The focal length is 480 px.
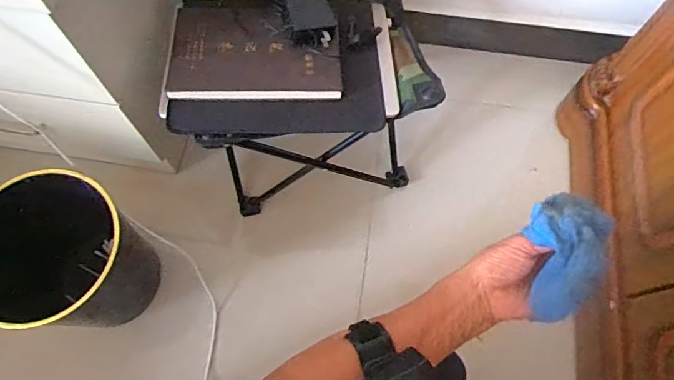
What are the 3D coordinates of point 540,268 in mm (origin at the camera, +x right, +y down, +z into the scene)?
(201, 77, 478)

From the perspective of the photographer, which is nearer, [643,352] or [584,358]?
[643,352]

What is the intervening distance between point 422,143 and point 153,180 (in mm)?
560

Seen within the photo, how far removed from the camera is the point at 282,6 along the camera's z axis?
668 millimetres

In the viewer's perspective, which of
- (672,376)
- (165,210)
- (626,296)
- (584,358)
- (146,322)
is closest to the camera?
(672,376)

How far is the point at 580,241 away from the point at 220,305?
2.040ft

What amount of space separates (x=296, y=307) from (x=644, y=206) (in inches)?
23.00

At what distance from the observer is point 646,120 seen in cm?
73.8

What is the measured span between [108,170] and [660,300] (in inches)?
36.64

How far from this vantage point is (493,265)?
1.591ft

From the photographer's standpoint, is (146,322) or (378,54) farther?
(146,322)

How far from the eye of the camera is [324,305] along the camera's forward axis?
880mm

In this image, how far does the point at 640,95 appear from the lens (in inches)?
30.04

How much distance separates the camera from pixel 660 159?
689 millimetres

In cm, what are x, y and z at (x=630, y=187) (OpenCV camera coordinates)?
(45.6, -0.3, 75.7)

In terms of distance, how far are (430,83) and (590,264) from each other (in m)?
0.314

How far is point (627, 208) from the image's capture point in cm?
75.5

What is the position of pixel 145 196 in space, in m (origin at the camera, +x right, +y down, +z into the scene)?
(-0.404, 0.014, 0.984)

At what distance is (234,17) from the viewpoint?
0.702m

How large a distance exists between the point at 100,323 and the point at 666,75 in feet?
3.203

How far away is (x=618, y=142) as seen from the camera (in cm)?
81.2

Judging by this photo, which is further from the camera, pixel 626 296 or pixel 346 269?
pixel 346 269

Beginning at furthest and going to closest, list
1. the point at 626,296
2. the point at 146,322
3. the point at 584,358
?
the point at 146,322 > the point at 584,358 > the point at 626,296
